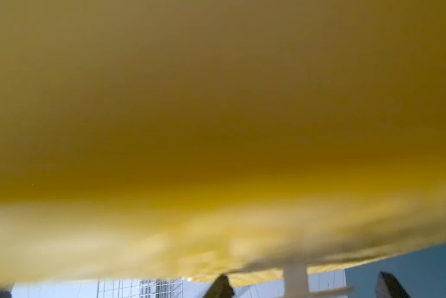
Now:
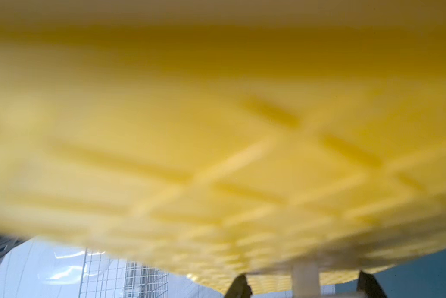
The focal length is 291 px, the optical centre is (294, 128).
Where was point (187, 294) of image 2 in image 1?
[201, 287]
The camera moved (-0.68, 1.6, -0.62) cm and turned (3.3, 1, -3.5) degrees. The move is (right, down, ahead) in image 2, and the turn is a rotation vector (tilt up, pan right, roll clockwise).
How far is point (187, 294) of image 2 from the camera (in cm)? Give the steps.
Match in image 1: (201, 287)
Lens distortion: small, but non-square pixels can throw off triangulation
Estimated depth ≈ 60.1 cm
